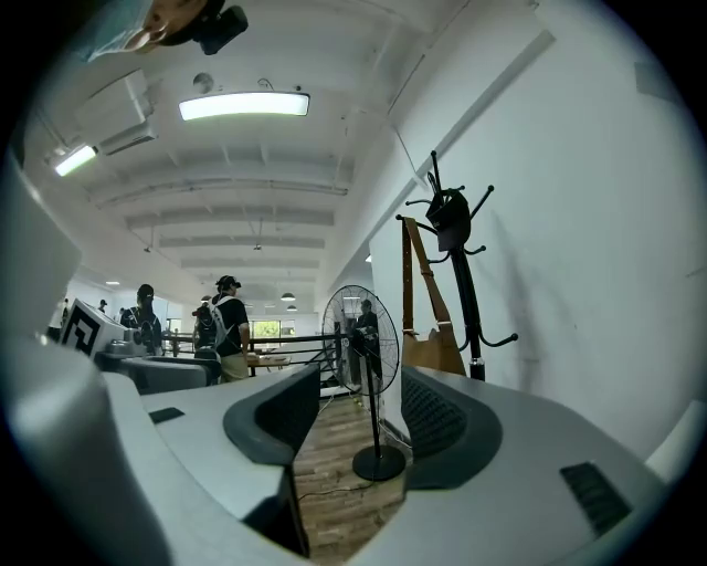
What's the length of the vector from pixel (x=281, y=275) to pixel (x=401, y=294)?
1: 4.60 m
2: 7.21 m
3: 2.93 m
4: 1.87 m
1
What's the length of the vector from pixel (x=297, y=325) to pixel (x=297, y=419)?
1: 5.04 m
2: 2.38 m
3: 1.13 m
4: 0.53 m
1
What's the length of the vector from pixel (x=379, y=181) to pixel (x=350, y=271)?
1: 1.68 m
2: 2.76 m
1
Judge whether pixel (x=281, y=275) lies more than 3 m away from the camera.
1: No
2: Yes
2
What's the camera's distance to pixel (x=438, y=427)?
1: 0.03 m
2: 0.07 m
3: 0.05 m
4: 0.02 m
2
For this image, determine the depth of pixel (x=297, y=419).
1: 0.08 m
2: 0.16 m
1
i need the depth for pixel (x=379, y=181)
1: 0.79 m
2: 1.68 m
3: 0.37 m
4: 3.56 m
2
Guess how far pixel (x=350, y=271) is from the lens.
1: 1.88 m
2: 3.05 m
2
